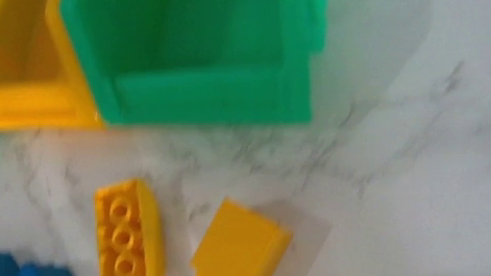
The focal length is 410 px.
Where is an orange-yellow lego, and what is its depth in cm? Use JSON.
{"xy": [129, 235], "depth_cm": 23.2}
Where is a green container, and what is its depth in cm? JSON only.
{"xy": [190, 32], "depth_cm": 26.6}
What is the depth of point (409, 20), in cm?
22.1
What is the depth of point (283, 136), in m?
0.232
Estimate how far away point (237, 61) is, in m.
0.248
